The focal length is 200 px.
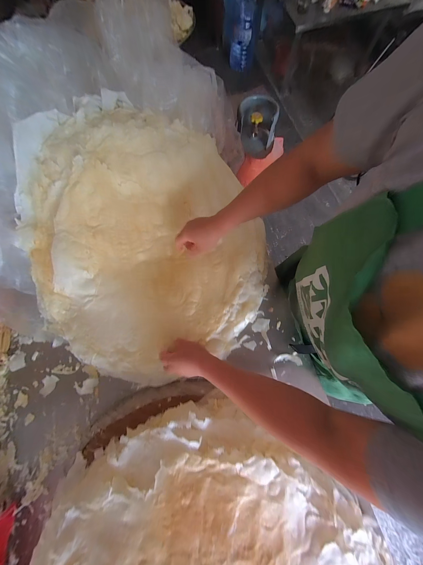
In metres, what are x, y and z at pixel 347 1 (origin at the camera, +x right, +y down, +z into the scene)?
(1.039, -2.147, 1.526)

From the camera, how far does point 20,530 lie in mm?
440

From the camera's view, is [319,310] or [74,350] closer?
[319,310]

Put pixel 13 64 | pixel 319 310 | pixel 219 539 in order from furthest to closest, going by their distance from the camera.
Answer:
pixel 13 64, pixel 219 539, pixel 319 310

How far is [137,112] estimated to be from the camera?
49.8 centimetres

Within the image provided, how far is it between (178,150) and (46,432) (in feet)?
2.55

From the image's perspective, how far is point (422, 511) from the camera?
0.528 feet

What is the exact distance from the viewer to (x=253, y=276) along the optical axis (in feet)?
1.86

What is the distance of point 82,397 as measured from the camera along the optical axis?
0.51m

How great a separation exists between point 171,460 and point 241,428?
14.8cm

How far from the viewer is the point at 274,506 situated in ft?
1.19

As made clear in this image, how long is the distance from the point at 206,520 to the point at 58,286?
606 millimetres

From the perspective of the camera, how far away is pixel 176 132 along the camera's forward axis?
0.51 meters

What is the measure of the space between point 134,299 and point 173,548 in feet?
1.61

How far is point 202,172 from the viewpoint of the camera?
54.1cm

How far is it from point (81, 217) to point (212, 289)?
38.6 cm

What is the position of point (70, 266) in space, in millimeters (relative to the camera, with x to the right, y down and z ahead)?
(-371, -41, 524)

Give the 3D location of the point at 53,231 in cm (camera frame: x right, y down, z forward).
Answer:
(-41.0, -13.2, 51.5)

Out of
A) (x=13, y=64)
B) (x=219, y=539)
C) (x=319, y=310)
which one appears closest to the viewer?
(x=319, y=310)

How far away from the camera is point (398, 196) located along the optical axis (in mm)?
172

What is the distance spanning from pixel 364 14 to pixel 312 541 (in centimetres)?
307.8

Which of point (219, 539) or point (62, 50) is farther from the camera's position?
point (62, 50)

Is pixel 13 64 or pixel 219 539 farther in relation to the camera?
pixel 13 64
